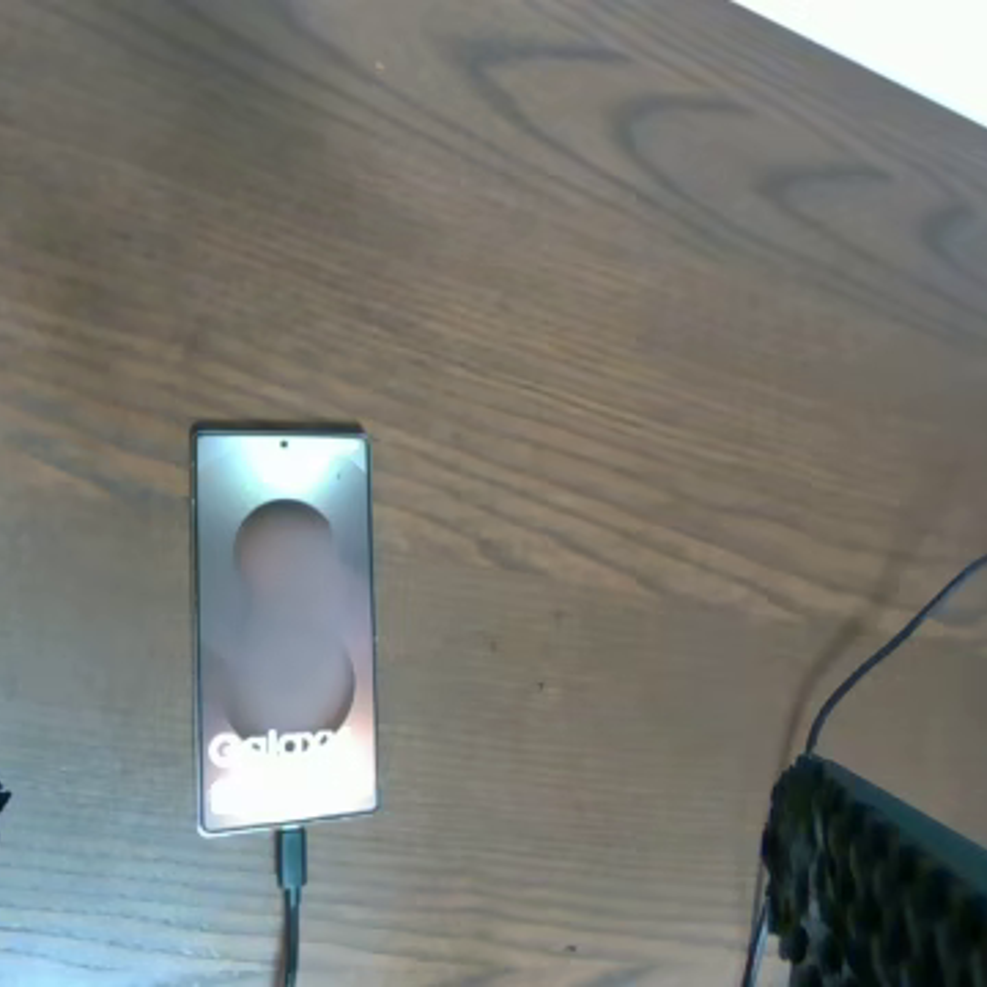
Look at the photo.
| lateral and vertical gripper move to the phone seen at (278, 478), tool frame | 4 centimetres to the left, 9 centimetres down |
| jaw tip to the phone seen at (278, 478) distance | 29 centimetres |
